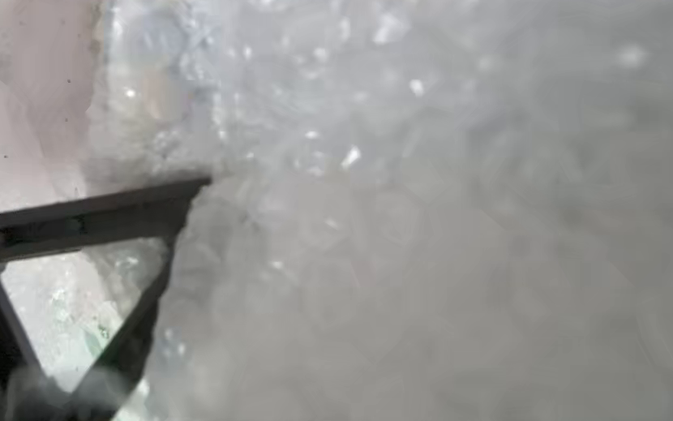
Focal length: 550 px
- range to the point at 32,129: 0.23 metres
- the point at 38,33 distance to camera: 0.21 metres
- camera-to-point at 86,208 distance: 0.11 metres
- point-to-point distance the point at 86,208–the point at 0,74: 0.18 metres
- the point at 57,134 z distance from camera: 0.22 metres
